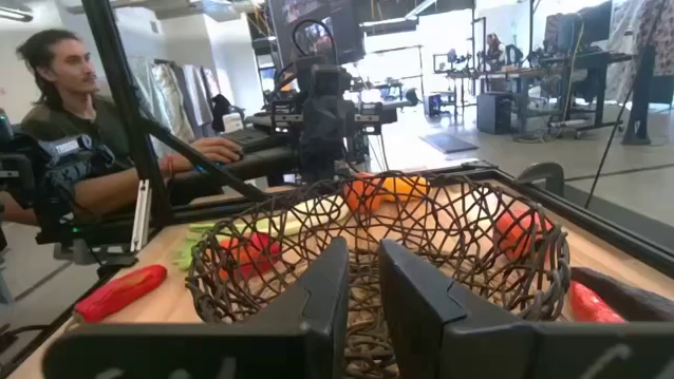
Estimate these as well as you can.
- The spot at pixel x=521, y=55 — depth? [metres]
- Around 4.435 m.
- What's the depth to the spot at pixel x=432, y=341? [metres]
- Around 0.065 m.
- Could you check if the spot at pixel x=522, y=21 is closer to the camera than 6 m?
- Yes.
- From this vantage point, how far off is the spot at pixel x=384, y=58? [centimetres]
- Around 486.6 cm.
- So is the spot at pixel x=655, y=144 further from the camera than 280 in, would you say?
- No.
